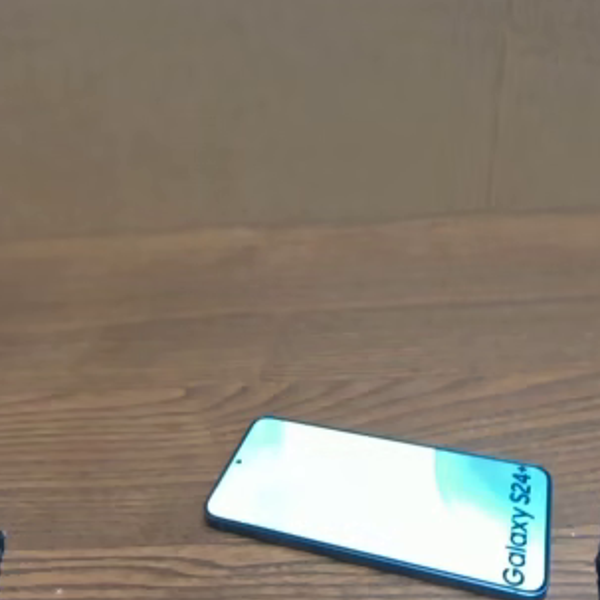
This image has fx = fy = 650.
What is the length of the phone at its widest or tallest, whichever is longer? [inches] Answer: 6.1
